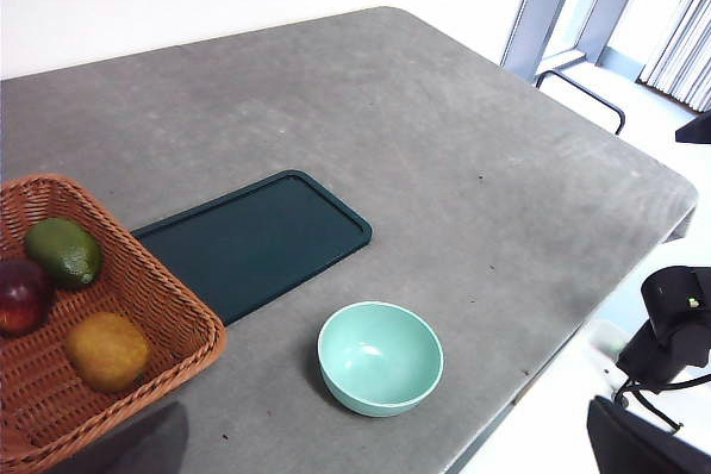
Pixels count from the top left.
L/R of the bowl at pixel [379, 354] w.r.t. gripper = left
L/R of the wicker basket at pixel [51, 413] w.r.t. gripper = left
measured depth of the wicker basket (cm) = 45
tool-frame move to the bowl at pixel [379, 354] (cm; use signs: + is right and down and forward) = -1, 20, 40
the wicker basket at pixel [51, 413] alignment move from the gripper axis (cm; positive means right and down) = -28, 19
